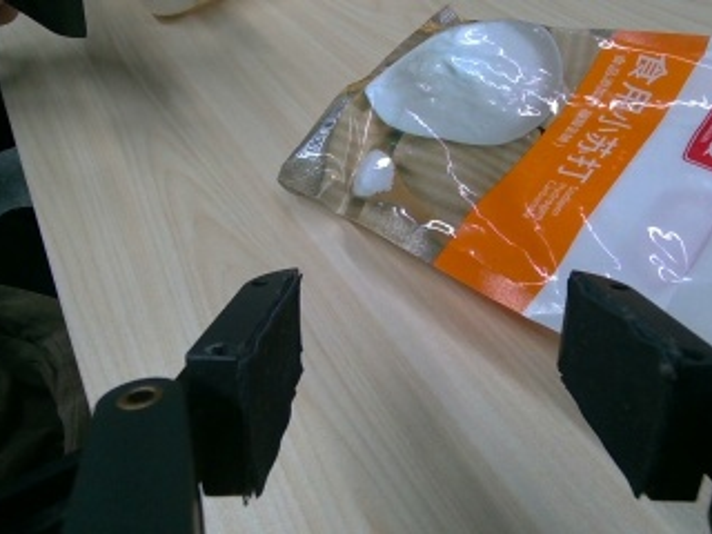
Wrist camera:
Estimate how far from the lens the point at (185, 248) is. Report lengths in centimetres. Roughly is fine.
22 centimetres

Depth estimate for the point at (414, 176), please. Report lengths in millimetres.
190 millimetres

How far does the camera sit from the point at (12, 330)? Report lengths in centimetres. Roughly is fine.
30 centimetres

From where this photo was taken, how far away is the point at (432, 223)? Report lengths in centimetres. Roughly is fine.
18 centimetres

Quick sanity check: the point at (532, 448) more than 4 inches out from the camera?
yep

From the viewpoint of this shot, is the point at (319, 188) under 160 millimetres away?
nope

